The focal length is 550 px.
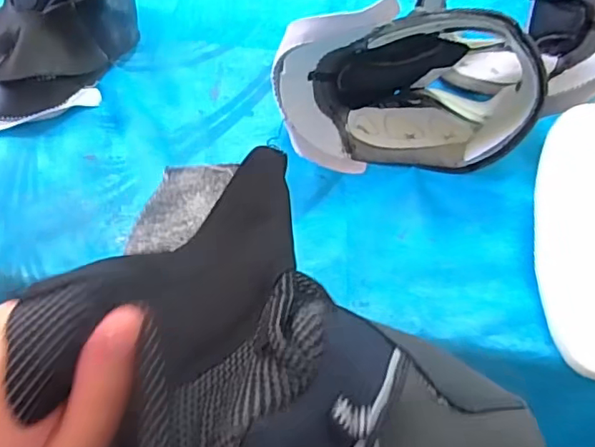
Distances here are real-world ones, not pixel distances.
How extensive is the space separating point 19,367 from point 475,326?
1.486 feet

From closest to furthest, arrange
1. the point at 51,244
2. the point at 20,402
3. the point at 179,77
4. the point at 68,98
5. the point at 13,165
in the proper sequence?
the point at 20,402 < the point at 51,244 < the point at 13,165 < the point at 68,98 < the point at 179,77

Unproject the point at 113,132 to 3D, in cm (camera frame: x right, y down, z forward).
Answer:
(-21.3, -10.6, 61.1)

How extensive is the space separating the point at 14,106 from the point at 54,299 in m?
0.518

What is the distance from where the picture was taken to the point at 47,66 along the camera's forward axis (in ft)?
1.959

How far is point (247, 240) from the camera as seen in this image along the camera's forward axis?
0.248 m

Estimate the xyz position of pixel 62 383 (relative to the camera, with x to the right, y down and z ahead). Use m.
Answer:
(-0.077, 0.052, 0.175)

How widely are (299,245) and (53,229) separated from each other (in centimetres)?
24.5

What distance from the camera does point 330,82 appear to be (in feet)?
2.022

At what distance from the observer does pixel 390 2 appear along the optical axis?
52.5cm

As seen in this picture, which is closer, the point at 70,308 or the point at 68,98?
the point at 70,308

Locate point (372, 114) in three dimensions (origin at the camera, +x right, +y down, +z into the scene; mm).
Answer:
(85, -128, 656)

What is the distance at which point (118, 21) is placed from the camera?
657 millimetres

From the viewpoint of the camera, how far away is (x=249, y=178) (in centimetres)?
25.8

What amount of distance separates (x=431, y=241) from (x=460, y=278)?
1.88 inches

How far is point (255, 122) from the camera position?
677 millimetres

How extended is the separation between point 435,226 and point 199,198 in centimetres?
35.4

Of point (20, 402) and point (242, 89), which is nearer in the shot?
point (20, 402)

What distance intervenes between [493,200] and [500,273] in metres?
0.097

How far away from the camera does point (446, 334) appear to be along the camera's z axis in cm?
53.8

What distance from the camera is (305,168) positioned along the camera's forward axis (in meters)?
0.621

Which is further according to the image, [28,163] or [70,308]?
[28,163]

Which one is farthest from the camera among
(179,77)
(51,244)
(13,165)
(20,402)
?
(179,77)
